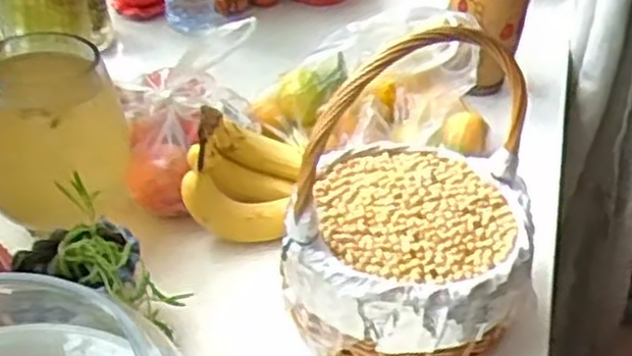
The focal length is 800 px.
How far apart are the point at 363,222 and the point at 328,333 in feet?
0.300

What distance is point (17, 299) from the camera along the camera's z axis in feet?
1.720

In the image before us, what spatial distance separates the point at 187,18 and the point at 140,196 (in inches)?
15.91

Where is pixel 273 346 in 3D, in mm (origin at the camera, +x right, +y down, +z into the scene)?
(-35, 140, 673)

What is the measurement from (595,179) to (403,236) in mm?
702

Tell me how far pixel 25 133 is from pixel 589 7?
2.704ft

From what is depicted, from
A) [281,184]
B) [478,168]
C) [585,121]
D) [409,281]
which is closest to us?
[409,281]

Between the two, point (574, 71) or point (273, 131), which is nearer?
point (273, 131)

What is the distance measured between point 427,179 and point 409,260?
104 mm

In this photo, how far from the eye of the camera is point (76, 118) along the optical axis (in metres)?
0.667

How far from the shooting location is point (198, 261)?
75.3 cm

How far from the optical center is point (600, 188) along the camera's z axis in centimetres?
124.6

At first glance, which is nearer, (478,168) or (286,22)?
(478,168)

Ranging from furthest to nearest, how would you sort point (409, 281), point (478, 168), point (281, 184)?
point (281, 184), point (478, 168), point (409, 281)

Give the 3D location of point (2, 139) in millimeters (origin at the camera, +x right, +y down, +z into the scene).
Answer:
(-257, -32, 654)

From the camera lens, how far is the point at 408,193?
67.0 cm

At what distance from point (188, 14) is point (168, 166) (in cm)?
38.4

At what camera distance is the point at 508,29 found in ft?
3.180

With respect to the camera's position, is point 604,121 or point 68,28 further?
point 604,121

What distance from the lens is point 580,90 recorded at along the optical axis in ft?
3.732

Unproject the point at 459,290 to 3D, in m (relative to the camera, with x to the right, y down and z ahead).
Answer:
(0.106, 0.083, 0.596)

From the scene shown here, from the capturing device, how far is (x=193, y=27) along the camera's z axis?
1.099 meters

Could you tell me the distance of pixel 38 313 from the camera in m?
0.537
